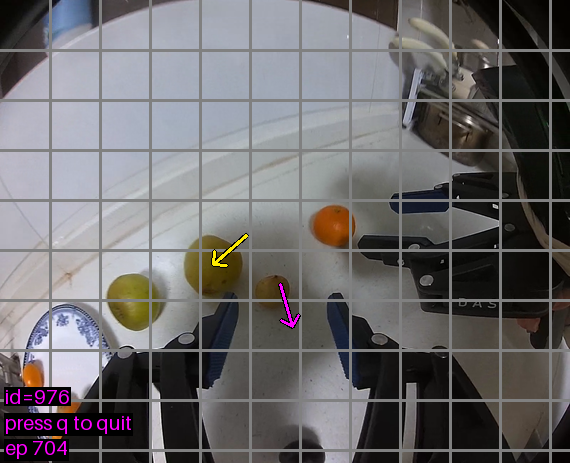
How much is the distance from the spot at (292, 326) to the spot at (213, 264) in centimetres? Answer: ~7.7 cm
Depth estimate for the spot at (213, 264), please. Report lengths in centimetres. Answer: ~15.2 cm
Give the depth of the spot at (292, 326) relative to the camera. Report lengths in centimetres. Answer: ~16.3 cm
